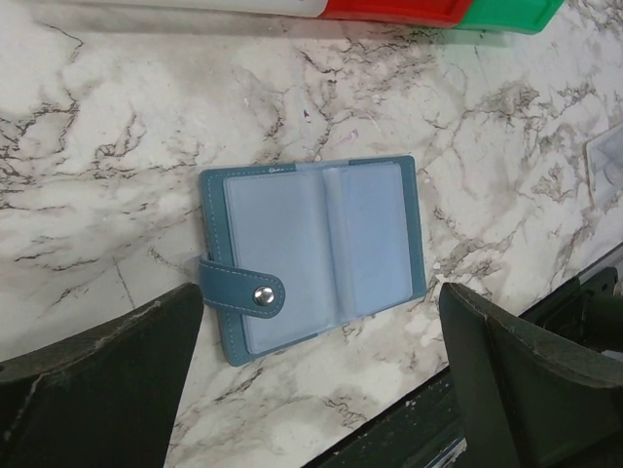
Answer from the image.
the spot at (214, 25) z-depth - 226 millimeters.
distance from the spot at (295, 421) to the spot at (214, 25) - 229 millimeters.
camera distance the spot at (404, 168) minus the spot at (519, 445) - 209 millimeters.
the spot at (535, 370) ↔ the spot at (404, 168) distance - 230 millimeters.
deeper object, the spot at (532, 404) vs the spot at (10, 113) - The spot at (10, 113).
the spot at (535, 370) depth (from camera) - 76 millimeters.
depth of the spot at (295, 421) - 256 millimeters.
